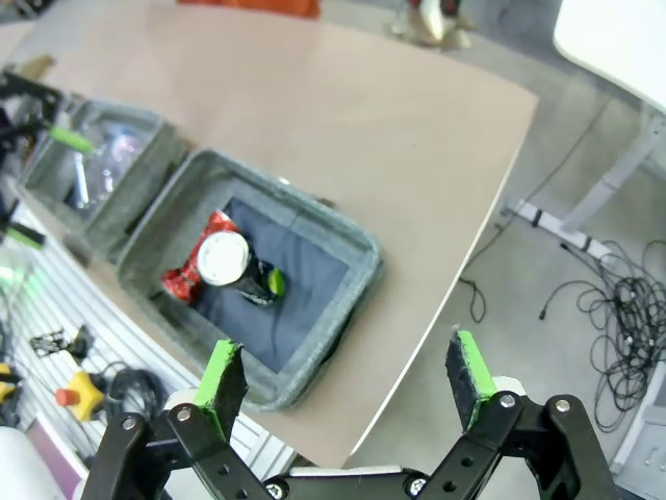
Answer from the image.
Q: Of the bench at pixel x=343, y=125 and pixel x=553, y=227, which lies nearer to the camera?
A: the bench at pixel x=343, y=125
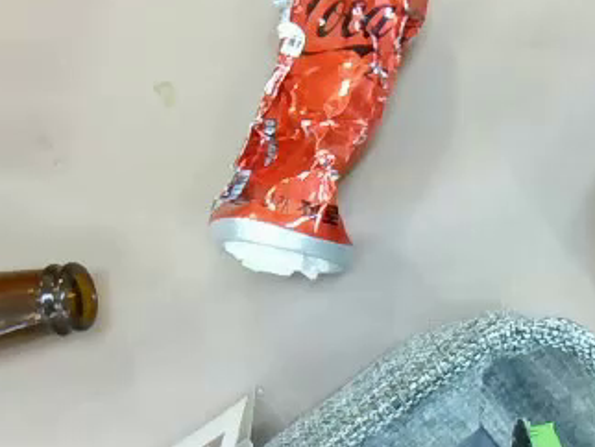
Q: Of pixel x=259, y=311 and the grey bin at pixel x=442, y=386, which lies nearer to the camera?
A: the grey bin at pixel x=442, y=386
